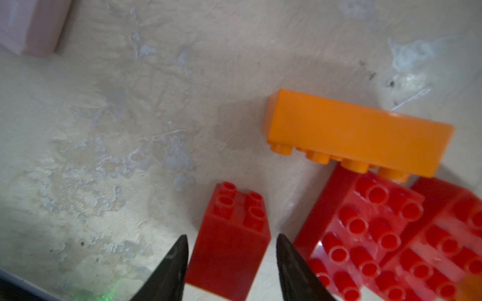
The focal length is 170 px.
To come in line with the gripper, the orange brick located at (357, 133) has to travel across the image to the left.
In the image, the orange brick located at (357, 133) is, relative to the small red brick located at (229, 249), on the right.
